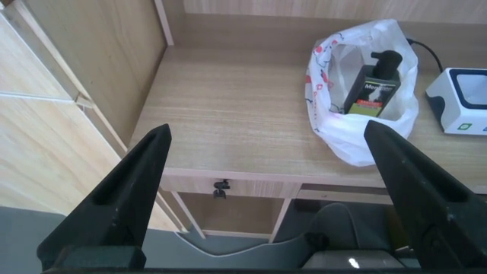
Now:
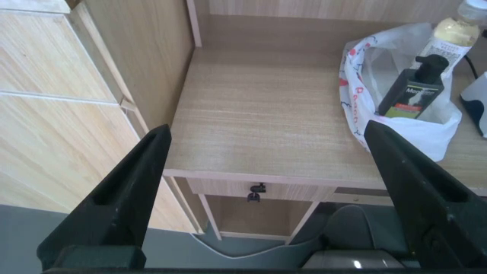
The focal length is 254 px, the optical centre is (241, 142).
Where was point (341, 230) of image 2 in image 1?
[325, 228]
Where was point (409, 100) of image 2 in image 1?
[369, 96]
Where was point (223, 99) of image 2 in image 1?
[190, 96]
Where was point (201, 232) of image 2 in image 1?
[185, 231]
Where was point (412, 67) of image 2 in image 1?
[370, 63]
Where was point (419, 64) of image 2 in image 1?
[376, 60]
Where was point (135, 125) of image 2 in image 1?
[96, 122]
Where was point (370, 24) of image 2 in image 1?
[344, 22]
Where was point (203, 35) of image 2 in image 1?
[175, 34]
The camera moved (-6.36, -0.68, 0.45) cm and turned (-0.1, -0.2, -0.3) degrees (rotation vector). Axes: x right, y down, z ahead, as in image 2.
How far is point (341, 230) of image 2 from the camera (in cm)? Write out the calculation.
In image 1: (325, 228)
Lens distortion: small
Without the rotation = (325, 228) rotated by (0.1, 0.2, 0.3) degrees = (325, 228)
Shift in x = 325 − 341 = -16 px
Pixels from centre = 325 − 241 = 84 px
Depth = (focal length × move right − pixels from centre × move ahead) / shift = (254 × (-6.36) − 84 × 0.45) / (-16) = (-1615.44 − 37.8) / (-16) = -1653.24 / (-16) = 103.3 cm
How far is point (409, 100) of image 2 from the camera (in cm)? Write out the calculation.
In image 1: (369, 96)
Lens distortion: small
Without the rotation = (369, 96) rotated by (0.1, 0.2, 0.3) degrees = (370, 96)
Shift in x = 370 − 409 = -39 px
Pixels from centre = 370 − 241 = 129 px
Depth = (focal length × move right − pixels from centre × move ahead) / shift = (254 × (-6.36) − 129 × 0.45) / (-39) = (-1615.44 − 58.05) / (-39) = -1673.49 / (-39) = 42.9 cm
